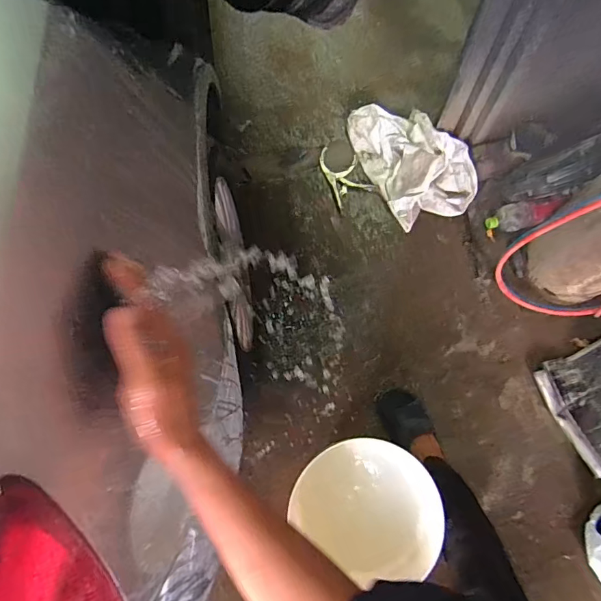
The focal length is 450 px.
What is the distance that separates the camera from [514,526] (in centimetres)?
116.7

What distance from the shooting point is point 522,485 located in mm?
1178

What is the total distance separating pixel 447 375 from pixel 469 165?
61.5cm

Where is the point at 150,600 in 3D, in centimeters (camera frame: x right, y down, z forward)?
(-15.1, 30.4, 44.3)

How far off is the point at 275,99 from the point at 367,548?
52.59 inches

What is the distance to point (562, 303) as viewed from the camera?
1.26m

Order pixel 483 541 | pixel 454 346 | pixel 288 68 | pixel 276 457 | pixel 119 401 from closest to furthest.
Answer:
pixel 119 401, pixel 483 541, pixel 276 457, pixel 454 346, pixel 288 68

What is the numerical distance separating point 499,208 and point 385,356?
0.55 m

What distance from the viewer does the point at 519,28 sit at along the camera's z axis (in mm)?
985

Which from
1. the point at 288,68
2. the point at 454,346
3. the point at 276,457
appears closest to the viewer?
the point at 276,457

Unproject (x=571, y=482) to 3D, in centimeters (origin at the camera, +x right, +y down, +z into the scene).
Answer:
(69.5, 46.6, 112.8)

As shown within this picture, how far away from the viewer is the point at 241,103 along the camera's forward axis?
1469 mm

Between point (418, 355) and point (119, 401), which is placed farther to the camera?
point (418, 355)

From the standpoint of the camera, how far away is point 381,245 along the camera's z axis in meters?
1.36

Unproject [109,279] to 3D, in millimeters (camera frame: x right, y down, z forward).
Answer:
(-156, -16, 367)

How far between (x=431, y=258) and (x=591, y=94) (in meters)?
0.56

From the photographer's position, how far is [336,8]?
1.06m

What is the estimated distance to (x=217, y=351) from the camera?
2.005ft

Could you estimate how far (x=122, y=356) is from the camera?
349 millimetres

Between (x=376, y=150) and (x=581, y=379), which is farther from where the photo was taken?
(x=376, y=150)

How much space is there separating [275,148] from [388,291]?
1.923 feet

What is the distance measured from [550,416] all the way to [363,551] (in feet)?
2.01
